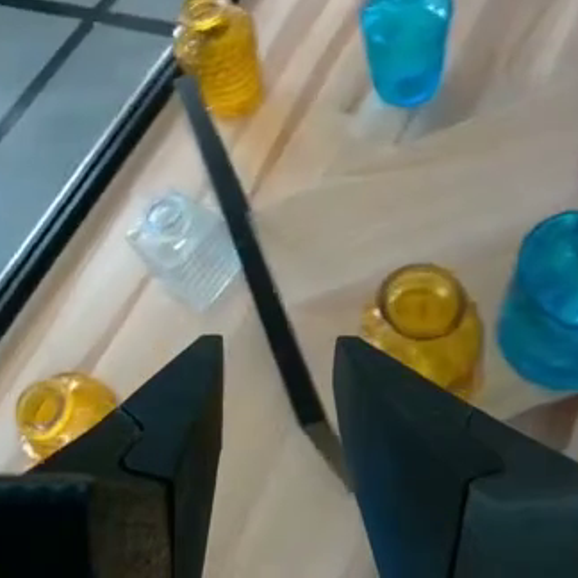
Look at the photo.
After rotating the photo 90 degrees counterclockwise, is the yellow vase near (65,402) higher or lower than the small amber vase near (421,325)? lower
Suppose a hand presses on the camera-view right side of the teal-blue vase near (405,13) and shoves it sideways; will the teal-blue vase near (405,13) go toward the gripper or away from the gripper? toward the gripper
Passing an item from the spot of the teal-blue vase near (405,13) to the spot of the yellow vase near (65,402), which image direction does it move: right or left? left
If the hand sits mid-frame, which side of it, right or left, has less room to spare because of the small amber vase near (421,325)? right
Rejecting the object shown higher in the frame, which of the small amber vase near (421,325) or the teal-blue vase near (405,13) would be chosen? the small amber vase
Which would a lidar pulse from the camera bounce back from later: the teal-blue vase near (405,13) or the small amber vase near (421,325)? the teal-blue vase
